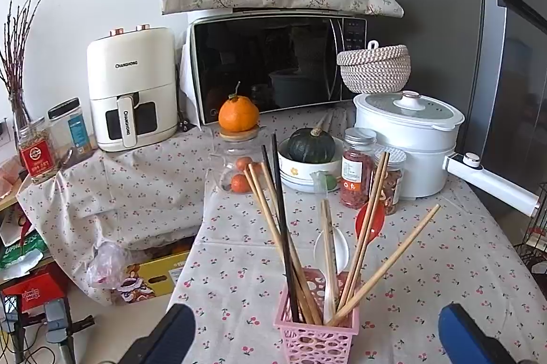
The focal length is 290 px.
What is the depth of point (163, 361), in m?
0.079
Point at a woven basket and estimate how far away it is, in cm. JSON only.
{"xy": [376, 69], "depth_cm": 53.7}
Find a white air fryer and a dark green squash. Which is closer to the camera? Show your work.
White air fryer: pixel (129, 66), depth ~ 47.7 cm
Dark green squash: pixel (311, 145), depth ~ 56.7 cm
Compare the depths: 47.7 < 56.7
Closer: white air fryer
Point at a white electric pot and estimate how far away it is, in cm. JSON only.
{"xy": [419, 124], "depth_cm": 46.7}
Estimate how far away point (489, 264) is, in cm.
43.7
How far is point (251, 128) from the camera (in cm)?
55.3
